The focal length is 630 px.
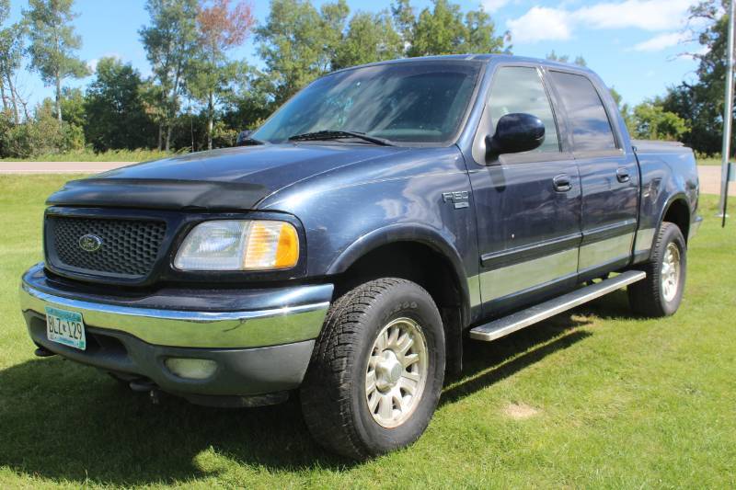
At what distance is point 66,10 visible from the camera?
48469mm

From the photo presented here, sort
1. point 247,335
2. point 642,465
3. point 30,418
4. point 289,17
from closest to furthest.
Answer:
point 247,335 → point 642,465 → point 30,418 → point 289,17

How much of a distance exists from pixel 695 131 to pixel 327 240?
207 ft

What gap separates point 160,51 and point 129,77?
6.41 metres

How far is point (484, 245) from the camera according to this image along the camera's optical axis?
130 inches

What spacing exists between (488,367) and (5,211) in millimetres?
14016

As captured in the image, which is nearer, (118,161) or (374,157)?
(374,157)

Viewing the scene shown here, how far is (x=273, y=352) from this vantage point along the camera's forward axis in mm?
2416

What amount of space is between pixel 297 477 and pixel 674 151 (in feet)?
14.9

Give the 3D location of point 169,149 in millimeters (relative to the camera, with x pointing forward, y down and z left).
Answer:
(49812, -7589, 15726)

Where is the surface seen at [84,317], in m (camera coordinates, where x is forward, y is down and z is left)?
(2.61, 0.30, 1.18)

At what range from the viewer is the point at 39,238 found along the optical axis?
34.7 feet

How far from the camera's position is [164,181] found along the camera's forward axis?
2.68m

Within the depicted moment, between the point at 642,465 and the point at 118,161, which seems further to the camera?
the point at 118,161

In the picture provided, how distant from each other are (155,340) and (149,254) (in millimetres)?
366

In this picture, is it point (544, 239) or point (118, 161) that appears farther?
point (118, 161)

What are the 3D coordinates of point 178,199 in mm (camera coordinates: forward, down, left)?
(2516, -184, 761)

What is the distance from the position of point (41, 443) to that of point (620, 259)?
13.0 feet

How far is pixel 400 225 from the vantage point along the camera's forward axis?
9.17ft

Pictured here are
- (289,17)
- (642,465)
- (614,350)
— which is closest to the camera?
(642,465)

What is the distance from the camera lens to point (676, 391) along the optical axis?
3.72m

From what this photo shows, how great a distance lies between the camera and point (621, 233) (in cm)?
463

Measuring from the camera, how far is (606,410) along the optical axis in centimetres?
344
